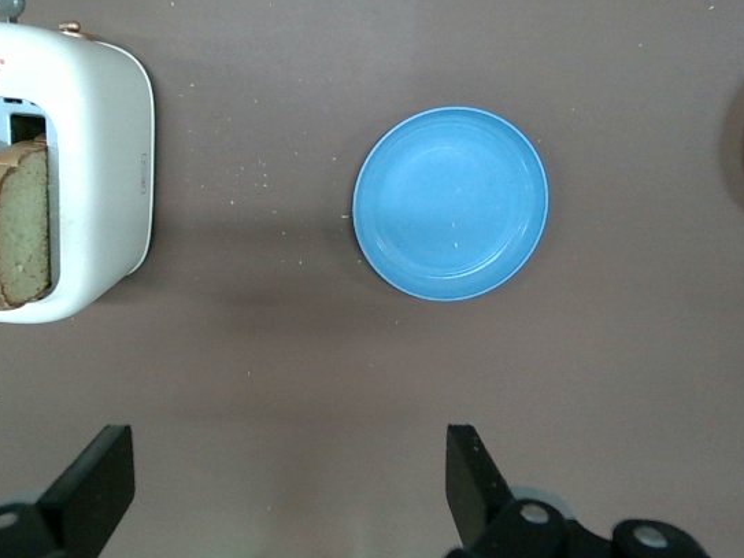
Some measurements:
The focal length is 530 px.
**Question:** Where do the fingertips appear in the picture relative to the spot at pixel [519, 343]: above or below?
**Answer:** below

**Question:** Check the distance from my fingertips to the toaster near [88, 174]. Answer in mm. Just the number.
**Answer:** 294

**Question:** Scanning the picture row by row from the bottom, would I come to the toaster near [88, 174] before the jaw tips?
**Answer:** no

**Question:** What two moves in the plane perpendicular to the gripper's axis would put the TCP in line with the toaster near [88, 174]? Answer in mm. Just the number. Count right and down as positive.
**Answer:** -163, -86

